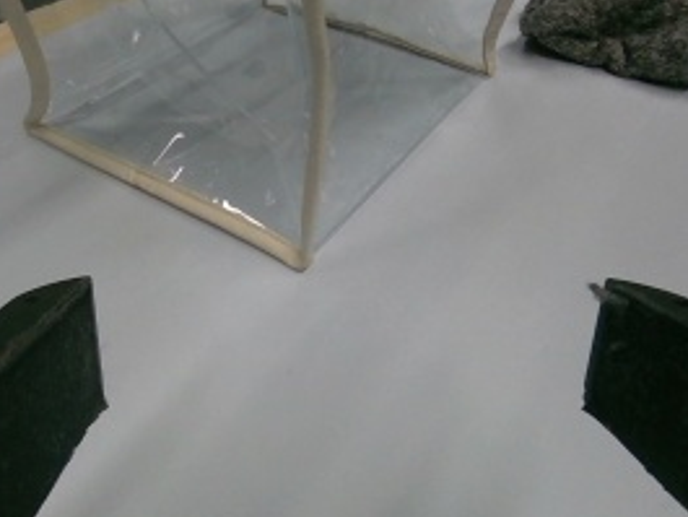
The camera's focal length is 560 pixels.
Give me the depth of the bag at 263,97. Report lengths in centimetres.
37.3 cm
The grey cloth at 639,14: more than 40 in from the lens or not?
No
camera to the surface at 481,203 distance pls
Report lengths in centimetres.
32.0 cm
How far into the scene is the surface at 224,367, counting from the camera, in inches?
9.1 in
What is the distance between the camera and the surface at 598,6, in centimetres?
43.1 cm
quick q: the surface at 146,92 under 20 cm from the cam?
No
